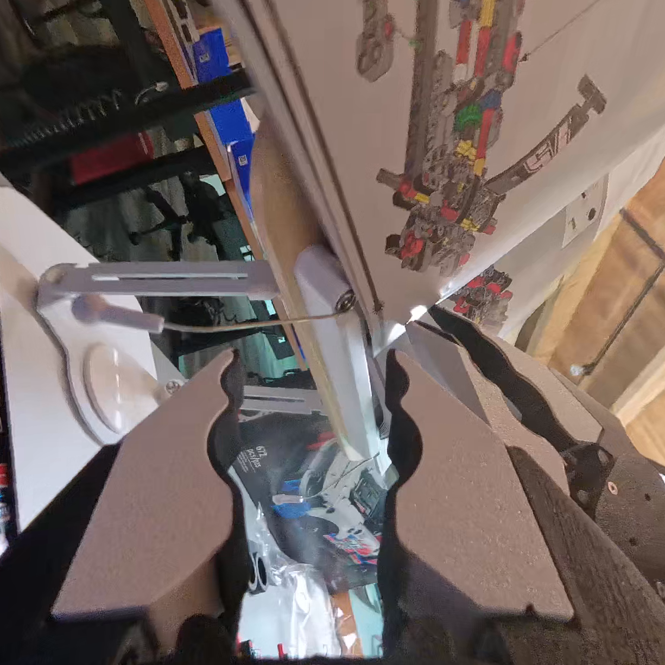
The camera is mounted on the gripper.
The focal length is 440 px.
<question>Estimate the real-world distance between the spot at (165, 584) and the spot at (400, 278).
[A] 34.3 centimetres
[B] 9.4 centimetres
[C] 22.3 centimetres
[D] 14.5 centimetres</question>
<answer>[D] 14.5 centimetres</answer>
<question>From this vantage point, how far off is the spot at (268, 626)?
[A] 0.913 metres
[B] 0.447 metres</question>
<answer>[B] 0.447 metres</answer>
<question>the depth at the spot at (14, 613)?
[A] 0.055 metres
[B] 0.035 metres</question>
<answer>[A] 0.055 metres</answer>
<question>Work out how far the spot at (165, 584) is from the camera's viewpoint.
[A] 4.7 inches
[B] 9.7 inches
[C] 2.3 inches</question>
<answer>[C] 2.3 inches</answer>
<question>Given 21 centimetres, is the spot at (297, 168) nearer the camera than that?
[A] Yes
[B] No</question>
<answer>[A] Yes</answer>
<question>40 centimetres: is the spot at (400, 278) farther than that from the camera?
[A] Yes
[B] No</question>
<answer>[B] No</answer>
